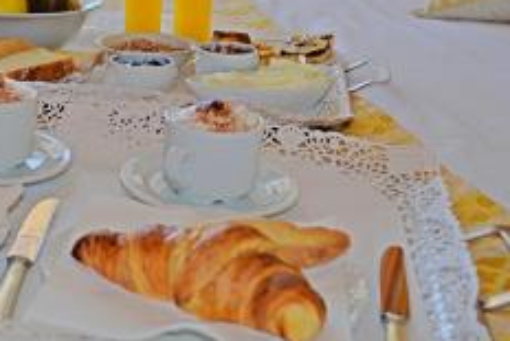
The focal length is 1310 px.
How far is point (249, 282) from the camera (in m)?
0.833
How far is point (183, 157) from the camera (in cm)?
103.4
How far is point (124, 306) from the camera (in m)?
0.853
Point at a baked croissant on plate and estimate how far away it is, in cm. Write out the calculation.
Location: (223, 271)
Edges: (73, 251), (319, 295)
Span in pixels = √((319 - 73)² + (295 - 251)²) = 250 px
Actual span ≈ 16.3 cm
Depth = focal length · actual span / span in pixels = 1310 · 16.3 / 250 = 85.4 cm
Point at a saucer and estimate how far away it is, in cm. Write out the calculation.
Location: (251, 203)
Edges: (119, 179), (297, 199)
Span in pixels = √((297 - 119)² + (199 - 179)²) = 179 px
Actual span ≈ 14.5 cm
Depth = focal length · actual span / span in pixels = 1310 · 14.5 / 179 = 106.1 cm
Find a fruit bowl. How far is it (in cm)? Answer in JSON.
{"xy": [18, 23], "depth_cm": 152.4}
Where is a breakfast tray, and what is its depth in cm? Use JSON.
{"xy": [95, 75], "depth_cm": 144.5}
